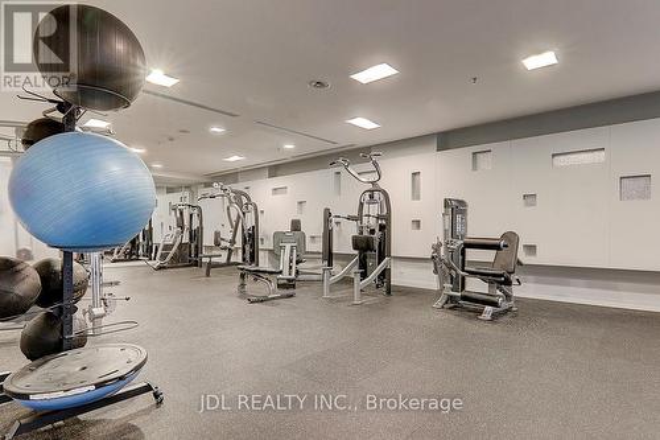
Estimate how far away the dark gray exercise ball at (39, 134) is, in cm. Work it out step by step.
Edge pixels: (21, 143), (63, 123)
Physical size ≈ 29.1 cm
Size in pixels = √((63 - 21)² + (143 - 123)²) = 47 px
Focal length ≈ 330 px
Distance from the camera = focal length · physical size / size in pixels = 330 · 29.1 / 47 = 204.3 cm
